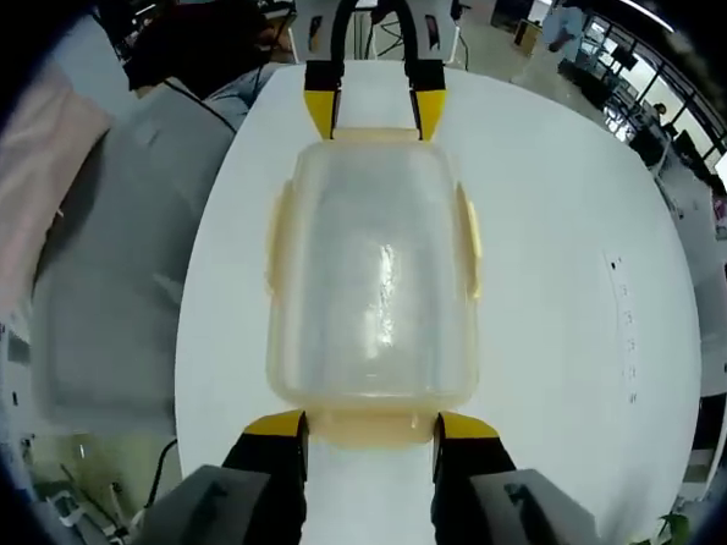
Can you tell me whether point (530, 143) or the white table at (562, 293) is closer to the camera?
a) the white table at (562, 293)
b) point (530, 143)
a

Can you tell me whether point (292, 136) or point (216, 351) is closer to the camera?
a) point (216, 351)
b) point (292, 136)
a

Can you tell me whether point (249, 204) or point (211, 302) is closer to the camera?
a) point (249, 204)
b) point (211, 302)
b

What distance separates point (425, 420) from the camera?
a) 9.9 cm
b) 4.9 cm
a

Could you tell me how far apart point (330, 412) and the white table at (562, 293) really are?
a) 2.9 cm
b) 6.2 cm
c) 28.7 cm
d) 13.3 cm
c

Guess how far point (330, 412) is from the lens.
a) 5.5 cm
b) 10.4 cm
b

